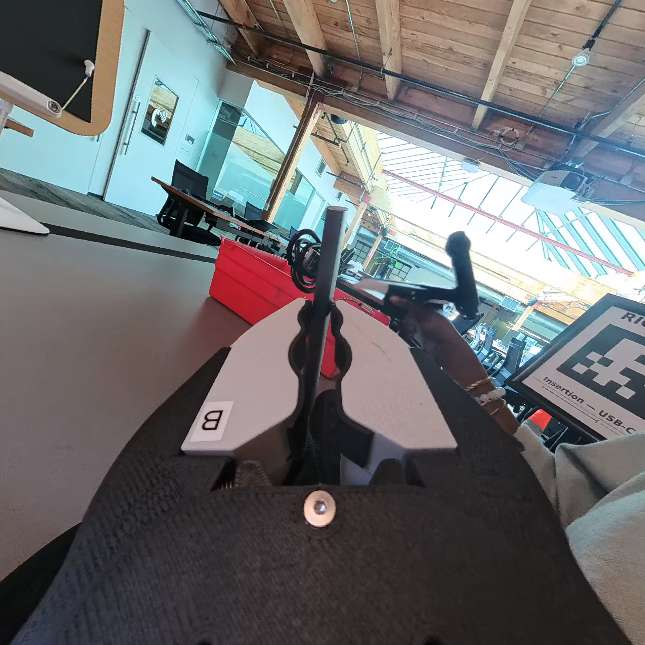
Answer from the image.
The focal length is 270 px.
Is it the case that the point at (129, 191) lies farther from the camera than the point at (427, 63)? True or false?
True.
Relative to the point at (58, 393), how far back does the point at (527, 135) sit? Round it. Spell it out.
Three hundred twenty-seven centimetres.
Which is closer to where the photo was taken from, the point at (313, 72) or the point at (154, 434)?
The point at (154, 434).
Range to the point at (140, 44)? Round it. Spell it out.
Three hundred sixty-five centimetres.
